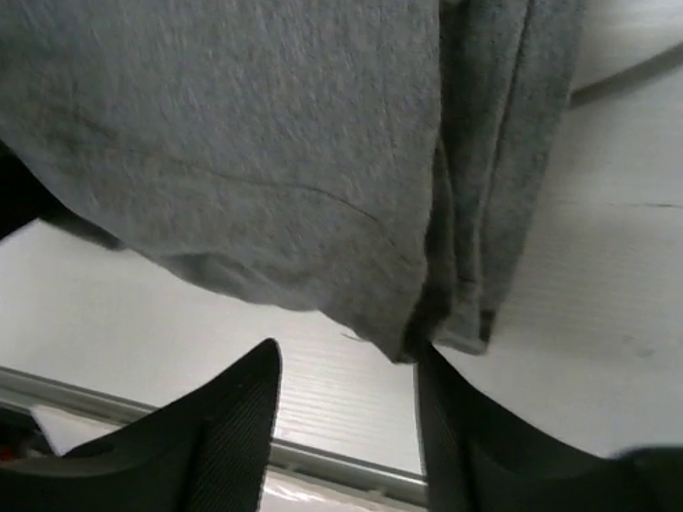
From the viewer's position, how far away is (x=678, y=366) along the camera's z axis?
179mm

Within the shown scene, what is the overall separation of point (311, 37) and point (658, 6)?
8.8cm

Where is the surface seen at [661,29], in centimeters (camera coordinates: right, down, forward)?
(8.2, -5.8, 13.7)

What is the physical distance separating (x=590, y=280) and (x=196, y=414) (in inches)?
5.54

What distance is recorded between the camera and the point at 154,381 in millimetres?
331

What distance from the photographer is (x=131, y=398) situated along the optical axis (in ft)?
1.168

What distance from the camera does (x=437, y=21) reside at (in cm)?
12.6

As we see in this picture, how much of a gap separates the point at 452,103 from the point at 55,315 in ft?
0.966

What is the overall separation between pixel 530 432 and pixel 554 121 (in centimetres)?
9.1

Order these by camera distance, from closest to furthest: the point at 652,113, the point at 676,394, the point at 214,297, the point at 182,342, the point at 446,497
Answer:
1. the point at 446,497
2. the point at 652,113
3. the point at 676,394
4. the point at 214,297
5. the point at 182,342

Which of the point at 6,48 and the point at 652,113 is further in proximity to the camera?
the point at 6,48

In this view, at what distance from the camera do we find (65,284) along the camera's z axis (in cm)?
31.6

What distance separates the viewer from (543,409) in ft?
0.702

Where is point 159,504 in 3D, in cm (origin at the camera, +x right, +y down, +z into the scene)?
(-2.3, 3.1, 6.7)

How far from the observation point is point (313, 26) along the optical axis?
0.137 m

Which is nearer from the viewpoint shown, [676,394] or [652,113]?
[652,113]

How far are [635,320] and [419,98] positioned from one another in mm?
110

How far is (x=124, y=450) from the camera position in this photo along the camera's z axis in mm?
74

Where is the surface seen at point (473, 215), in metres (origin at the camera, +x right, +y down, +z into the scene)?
(0.038, -0.012, 0.157)

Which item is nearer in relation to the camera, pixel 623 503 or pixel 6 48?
pixel 623 503

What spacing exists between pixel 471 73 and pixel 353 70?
30 mm

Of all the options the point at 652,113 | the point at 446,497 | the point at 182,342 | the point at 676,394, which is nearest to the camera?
the point at 446,497

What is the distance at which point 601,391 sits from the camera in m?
0.198
